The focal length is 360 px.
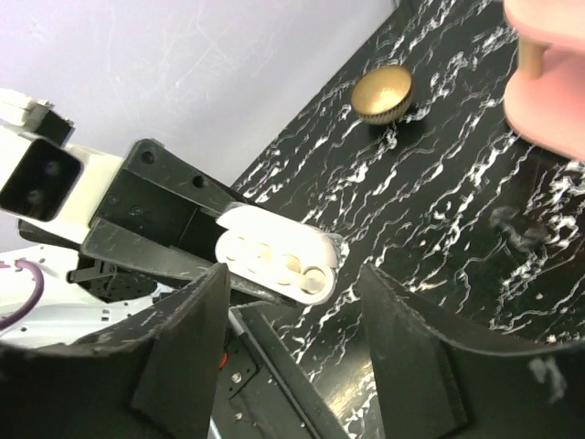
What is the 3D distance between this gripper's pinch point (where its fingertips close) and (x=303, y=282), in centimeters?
2.9

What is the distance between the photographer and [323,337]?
20.95 inches

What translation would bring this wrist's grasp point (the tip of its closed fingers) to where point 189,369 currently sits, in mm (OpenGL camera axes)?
(-26, -18, 57)

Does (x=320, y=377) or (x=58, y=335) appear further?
(x=320, y=377)

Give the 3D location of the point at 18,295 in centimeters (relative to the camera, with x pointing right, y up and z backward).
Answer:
(-26.0, -6.8, -33.1)

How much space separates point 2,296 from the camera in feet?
1.08

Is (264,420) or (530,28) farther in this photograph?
(264,420)

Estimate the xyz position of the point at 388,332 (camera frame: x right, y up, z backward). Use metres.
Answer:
(0.026, -0.030, -0.099)

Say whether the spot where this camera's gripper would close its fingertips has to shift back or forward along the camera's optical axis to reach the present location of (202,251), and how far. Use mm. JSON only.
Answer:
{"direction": "forward", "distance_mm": 84}

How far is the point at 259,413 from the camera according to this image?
525 millimetres

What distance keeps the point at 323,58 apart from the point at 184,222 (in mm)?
675

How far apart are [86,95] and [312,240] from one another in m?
0.58

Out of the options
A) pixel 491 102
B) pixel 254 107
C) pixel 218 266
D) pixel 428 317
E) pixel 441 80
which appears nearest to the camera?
pixel 428 317

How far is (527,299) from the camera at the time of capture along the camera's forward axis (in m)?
0.43

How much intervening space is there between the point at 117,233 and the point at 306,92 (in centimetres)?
66.5

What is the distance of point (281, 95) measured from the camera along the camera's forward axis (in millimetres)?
779

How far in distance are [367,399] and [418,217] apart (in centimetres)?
26.7

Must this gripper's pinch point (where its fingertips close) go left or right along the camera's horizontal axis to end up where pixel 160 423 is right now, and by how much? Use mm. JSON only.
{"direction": "left", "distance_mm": 27}

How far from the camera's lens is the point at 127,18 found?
0.56 m

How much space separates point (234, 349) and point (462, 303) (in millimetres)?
355

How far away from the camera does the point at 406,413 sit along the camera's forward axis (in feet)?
0.28

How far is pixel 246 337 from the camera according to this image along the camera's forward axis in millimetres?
593

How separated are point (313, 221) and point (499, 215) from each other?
0.29 metres

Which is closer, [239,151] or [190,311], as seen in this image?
[190,311]

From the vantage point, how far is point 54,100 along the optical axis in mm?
564

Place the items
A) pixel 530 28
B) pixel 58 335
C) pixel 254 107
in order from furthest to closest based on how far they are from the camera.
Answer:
pixel 254 107 → pixel 58 335 → pixel 530 28

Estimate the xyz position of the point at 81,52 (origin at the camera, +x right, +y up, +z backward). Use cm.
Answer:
(-33.3, 26.5, -54.9)
